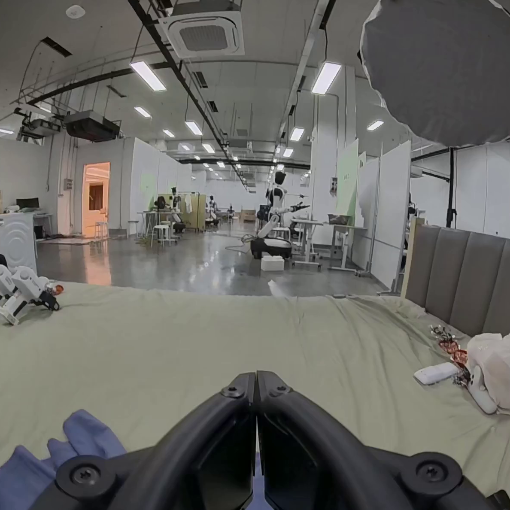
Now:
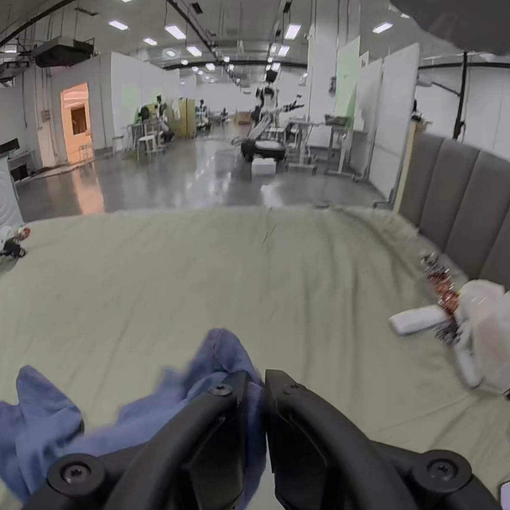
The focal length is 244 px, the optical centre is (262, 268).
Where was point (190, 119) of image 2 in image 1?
[200, 213]
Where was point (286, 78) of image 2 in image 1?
[290, 178]
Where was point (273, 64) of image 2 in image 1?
[278, 165]
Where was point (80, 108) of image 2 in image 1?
[99, 186]
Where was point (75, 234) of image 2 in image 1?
[114, 302]
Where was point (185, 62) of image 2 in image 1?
[198, 158]
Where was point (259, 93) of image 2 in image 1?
[270, 193]
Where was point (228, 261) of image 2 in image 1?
[271, 339]
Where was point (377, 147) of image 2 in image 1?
[377, 242]
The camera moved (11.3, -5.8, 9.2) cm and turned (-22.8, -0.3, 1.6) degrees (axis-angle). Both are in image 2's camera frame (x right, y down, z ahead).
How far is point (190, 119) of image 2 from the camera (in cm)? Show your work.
Match in image 1: (200, 213)
Lens distortion: too large to triangulate
Depth by eye: about 549.6 cm
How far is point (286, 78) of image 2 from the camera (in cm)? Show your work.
Match in image 1: (290, 178)
Lens distortion: too large to triangulate
Depth by eye: about 510.6 cm
